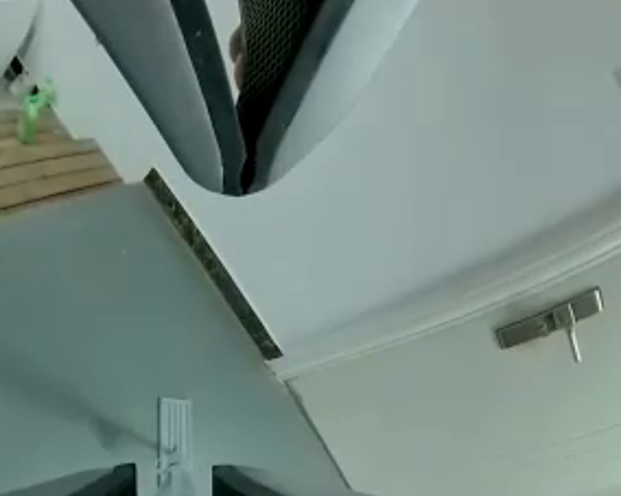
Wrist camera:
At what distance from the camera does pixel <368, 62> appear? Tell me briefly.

9.2 centimeters, roughly.

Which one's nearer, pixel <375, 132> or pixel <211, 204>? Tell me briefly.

Closer: pixel <375, 132>

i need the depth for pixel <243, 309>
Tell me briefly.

Somewhere near 145.1 centimeters.

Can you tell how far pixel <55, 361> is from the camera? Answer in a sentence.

I'd say 70.5 centimeters.

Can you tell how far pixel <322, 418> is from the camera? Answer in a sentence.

It's 152.4 centimeters away.

